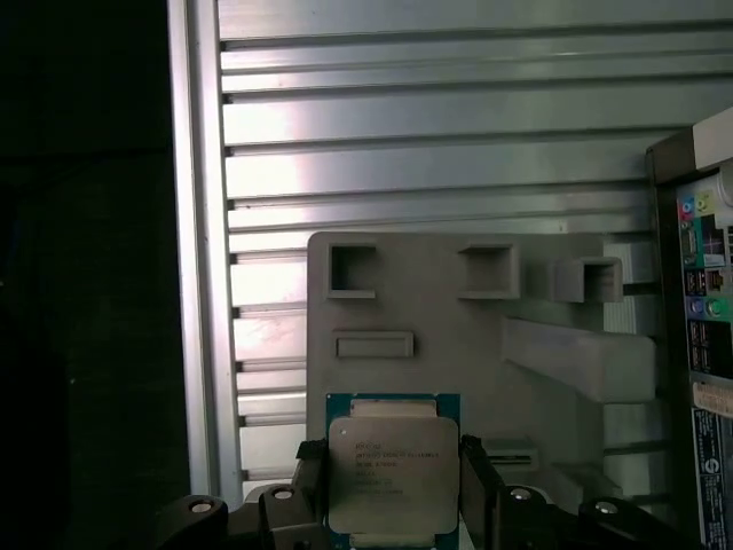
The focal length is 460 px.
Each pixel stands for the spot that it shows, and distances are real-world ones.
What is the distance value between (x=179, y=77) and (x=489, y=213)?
0.828 feet

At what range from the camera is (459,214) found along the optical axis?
33.9 centimetres

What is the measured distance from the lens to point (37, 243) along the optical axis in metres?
1.16

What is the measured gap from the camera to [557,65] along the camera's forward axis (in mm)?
343

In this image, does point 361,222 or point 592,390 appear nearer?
point 592,390

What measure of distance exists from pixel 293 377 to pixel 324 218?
0.12 meters

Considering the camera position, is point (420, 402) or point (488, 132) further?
point (488, 132)

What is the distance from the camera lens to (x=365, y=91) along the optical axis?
1.114ft

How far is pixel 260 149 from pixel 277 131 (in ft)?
0.06

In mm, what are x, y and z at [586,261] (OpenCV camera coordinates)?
(146, -12, 296)

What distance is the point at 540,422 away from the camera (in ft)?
1.09

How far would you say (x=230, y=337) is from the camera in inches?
13.15

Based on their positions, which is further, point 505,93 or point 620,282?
point 505,93

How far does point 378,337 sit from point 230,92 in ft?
0.69

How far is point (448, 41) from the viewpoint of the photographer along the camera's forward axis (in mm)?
342

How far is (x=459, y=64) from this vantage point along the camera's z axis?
1.120 ft

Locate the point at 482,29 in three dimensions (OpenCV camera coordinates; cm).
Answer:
(9.0, -19.0, 34.3)

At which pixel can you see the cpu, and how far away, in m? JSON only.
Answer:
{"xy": [392, 479], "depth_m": 0.147}

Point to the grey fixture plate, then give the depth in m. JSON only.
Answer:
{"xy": [458, 345], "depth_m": 0.330}
